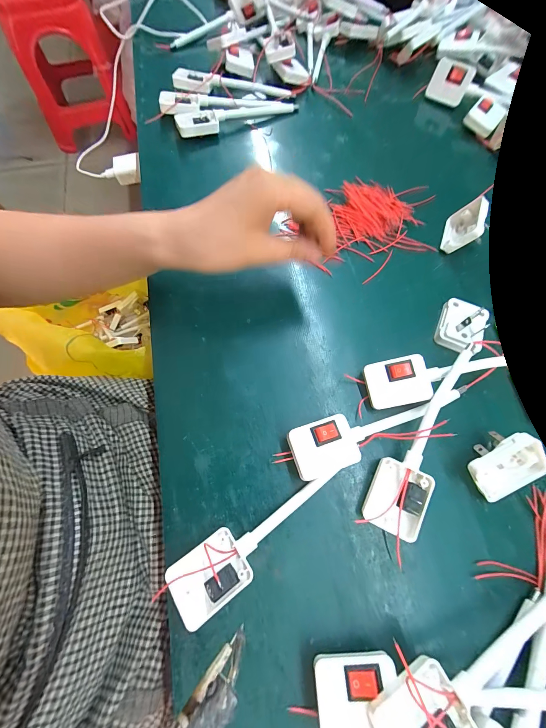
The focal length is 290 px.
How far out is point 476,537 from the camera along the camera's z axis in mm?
213

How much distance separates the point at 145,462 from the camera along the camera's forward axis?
31.8cm

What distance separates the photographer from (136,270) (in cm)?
23.4

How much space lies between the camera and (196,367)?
0.26 meters

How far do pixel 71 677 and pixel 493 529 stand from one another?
1.119 feet

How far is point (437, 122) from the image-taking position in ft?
1.37

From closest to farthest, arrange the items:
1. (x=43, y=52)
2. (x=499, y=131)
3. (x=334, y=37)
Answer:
(x=499, y=131) → (x=334, y=37) → (x=43, y=52)

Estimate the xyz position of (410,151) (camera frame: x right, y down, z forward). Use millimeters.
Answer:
(218, -336, 462)

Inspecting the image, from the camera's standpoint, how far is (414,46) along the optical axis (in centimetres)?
40.4

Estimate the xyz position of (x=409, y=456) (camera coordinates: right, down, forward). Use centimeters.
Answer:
(10.0, 6.8, 21.4)

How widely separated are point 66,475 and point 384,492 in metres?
0.27

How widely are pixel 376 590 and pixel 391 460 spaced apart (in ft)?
0.29

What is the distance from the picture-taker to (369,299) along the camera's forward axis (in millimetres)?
289

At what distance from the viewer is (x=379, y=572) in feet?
0.68

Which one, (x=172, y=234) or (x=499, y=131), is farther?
(x=499, y=131)

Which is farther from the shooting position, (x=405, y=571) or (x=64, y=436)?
(x=64, y=436)

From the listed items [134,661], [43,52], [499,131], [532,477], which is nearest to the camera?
[532,477]

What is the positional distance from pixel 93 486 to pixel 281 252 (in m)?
0.27

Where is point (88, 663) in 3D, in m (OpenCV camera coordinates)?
(-0.149, 0.243, 0.236)

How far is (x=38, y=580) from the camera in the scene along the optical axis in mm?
215

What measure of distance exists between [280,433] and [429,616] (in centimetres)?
15.7

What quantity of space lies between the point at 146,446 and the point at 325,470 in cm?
21.5

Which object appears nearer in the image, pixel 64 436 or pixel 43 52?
pixel 64 436
